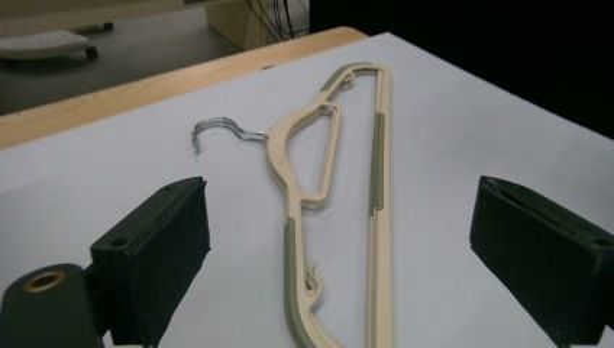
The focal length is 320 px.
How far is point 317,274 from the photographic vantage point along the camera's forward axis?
0.243m

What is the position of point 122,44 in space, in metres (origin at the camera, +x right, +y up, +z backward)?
(-1.016, 0.711, -1.710)

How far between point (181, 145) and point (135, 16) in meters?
1.212

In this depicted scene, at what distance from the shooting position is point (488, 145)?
0.375 meters

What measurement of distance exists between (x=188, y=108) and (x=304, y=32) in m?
1.672

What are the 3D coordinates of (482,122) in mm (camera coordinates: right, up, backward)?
(229, 67, -408)

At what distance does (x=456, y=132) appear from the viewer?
38.9cm

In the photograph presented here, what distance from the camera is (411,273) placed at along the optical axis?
0.252 meters

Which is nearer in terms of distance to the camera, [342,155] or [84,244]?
[84,244]

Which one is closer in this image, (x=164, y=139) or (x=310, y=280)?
(x=310, y=280)

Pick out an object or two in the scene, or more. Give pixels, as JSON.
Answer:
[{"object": "hanger", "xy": [380, 167]}]

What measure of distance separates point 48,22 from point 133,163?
117.8 cm

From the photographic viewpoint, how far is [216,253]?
250 mm

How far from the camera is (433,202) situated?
0.307 metres

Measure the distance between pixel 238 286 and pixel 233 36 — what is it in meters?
1.836

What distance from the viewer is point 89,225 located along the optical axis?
0.256 metres

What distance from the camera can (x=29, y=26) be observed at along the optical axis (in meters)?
1.057

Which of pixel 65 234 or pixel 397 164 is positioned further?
pixel 397 164
